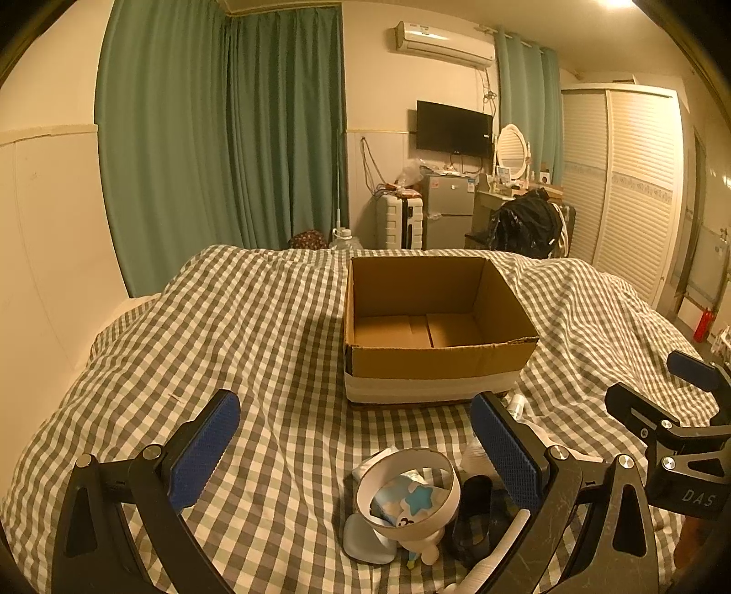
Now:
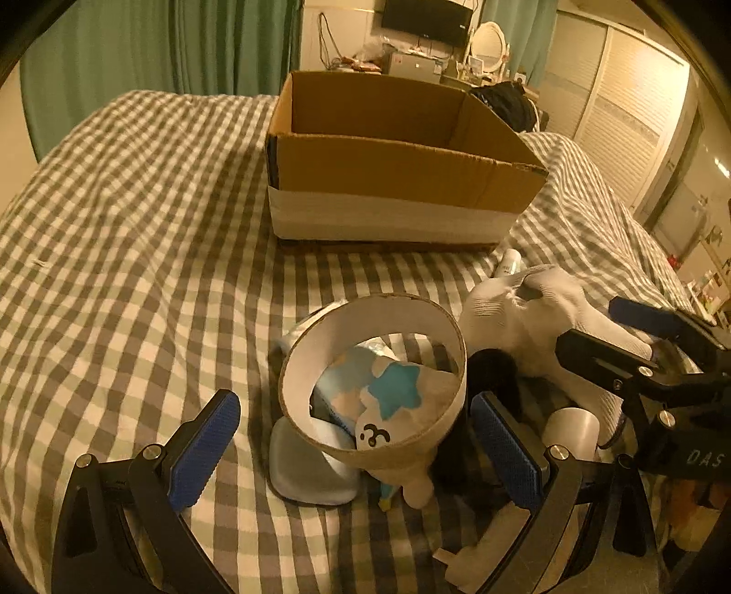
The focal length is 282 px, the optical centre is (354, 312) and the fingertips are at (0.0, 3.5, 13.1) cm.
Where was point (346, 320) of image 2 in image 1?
[394, 462]
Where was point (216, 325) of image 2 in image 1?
[311, 460]
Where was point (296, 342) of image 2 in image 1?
[364, 475]
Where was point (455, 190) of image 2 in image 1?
[468, 369]
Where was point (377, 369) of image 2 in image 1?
[411, 488]
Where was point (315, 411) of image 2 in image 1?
[372, 512]
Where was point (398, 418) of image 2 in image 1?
[419, 514]
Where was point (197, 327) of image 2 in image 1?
[298, 460]
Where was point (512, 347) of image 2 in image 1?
[493, 474]
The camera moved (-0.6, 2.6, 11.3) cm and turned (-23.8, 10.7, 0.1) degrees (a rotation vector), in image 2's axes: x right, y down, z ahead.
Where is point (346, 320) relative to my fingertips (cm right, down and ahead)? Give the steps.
Match in image 1: (394, 462)
Lens distortion: too large to triangulate
Depth by eye ≈ 14.5 cm
Right of the camera = (x - centre x) * depth / focal length = (346 - 354) * 14.5 / 282 = -0.4 cm
Down from the camera = (y - centre y) * depth / focal length = (320 - 312) * 14.5 / 282 = 0.4 cm
From the fingertips = (right, down, depth) - fingertips = (-0.4, 0.4, 14.5) - (0.0, 3.5, 13.1) = (-0.4, -3.1, 1.4) cm
Would closing now pinch that exact spot? no
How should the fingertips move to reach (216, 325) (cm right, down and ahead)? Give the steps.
Match in image 1: (311, 460)
Lens distortion: too large to triangulate
Depth by eye ≈ 16.0 cm
Right of the camera ≈ -8.6 cm
Down from the camera ≈ 0.8 cm
From the fingertips = (right, down, depth) - fingertips = (-8.6, 0.8, 16.0) - (0.0, 3.5, 13.1) = (-8.6, -2.7, 2.9) cm
Would closing now pinch that exact spot? no
